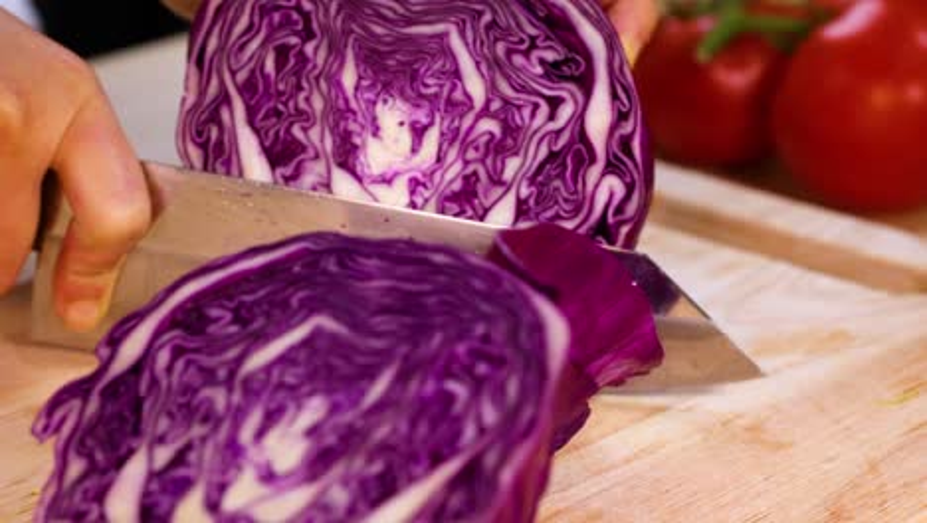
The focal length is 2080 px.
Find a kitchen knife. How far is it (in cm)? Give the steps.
Position in the image: (288, 210)
Edges: (44, 216), (757, 371)
Span in pixels = √((757 − 44)² + (371 − 216)²) = 730 px
True span ≈ 19.0 cm
Depth = focal length × true span ÷ span in pixels = 2080 × 19.0 ÷ 730 = 54.1 cm
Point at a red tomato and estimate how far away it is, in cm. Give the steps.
Position in the image: (708, 94)
Edges: (652, 36), (765, 153)
Span in pixels = √((765 − 652)² + (153 − 36)²) = 163 px
True span ≈ 6.2 cm
Depth = focal length × true span ÷ span in pixels = 2080 × 6.2 ÷ 163 = 79.1 cm
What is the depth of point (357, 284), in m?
0.470
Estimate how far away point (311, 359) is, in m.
0.458
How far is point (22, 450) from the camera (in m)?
0.535
